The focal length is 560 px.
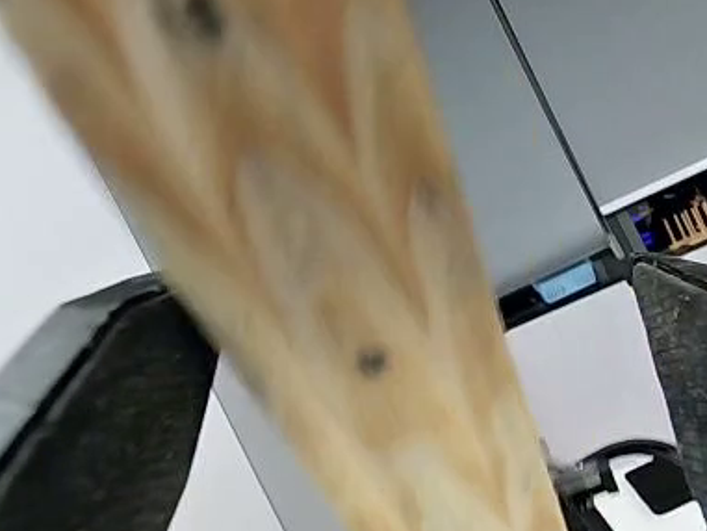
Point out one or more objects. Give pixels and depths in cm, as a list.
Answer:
- blurred wooden bar (286, 201): 6.9 cm

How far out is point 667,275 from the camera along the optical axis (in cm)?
8.0

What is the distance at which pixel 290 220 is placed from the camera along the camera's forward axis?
0.228 feet

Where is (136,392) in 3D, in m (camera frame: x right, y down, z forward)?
(-0.026, 0.015, 0.073)

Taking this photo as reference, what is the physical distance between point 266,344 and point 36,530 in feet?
0.099

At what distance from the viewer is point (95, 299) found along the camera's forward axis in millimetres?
76

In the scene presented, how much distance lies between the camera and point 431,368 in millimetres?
78

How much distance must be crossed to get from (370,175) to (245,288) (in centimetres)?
2.2

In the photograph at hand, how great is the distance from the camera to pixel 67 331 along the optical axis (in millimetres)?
73

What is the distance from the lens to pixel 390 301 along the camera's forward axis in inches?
2.90

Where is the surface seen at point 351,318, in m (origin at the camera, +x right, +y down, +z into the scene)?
(0.000, 0.007, 0.074)

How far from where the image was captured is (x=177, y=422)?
0.263ft

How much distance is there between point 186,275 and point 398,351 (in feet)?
0.095

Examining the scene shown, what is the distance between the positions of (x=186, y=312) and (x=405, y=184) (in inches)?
1.33

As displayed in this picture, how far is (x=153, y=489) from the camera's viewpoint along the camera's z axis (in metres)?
0.079
